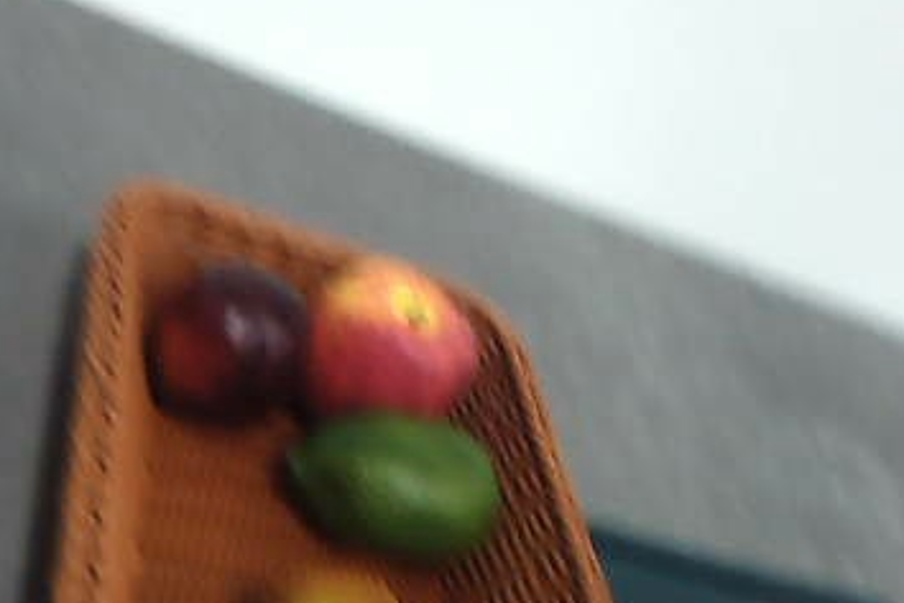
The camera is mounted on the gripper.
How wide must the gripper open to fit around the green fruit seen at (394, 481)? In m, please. Approx. 0.050 m
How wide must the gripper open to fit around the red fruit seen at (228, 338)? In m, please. Approx. 0.056 m
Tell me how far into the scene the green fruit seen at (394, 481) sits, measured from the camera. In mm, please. Approx. 415 mm
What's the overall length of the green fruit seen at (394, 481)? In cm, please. Approx. 8.1 cm
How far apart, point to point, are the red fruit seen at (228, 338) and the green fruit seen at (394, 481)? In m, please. Approx. 0.079 m
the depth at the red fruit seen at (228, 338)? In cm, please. Approx. 42.2 cm
